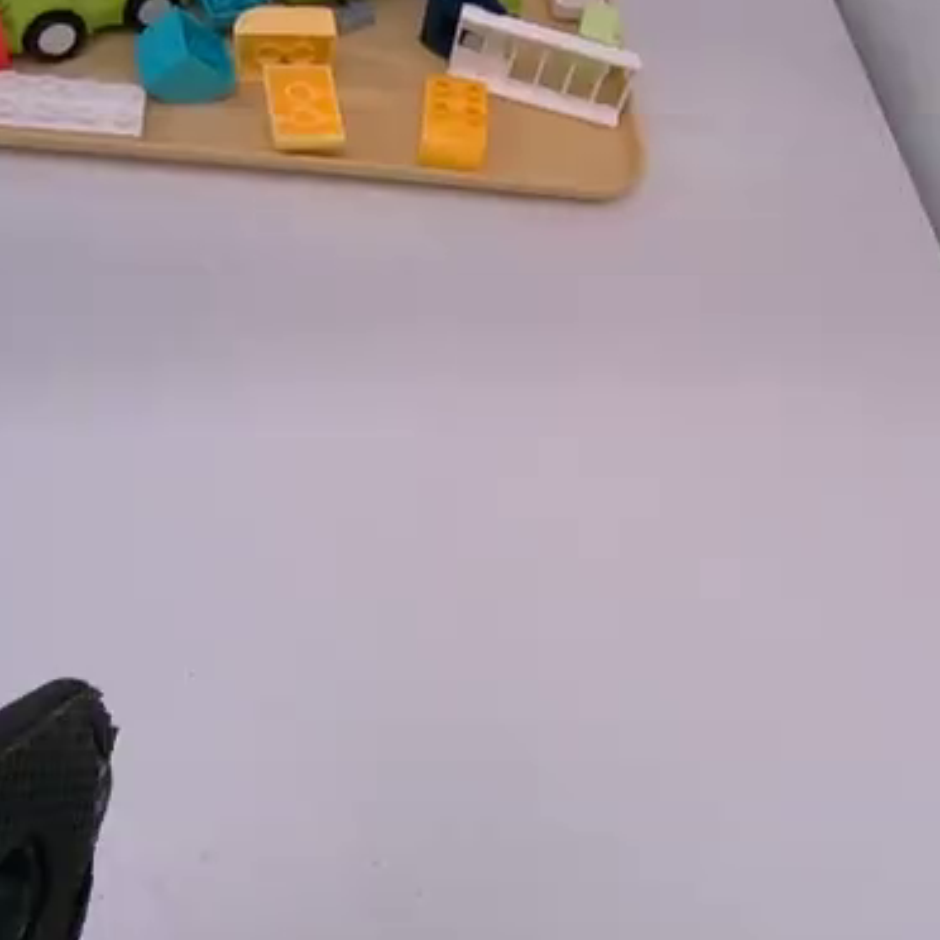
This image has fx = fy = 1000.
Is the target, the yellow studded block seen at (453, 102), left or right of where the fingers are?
left
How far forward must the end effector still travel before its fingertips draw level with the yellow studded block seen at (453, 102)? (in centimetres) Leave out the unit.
43.3
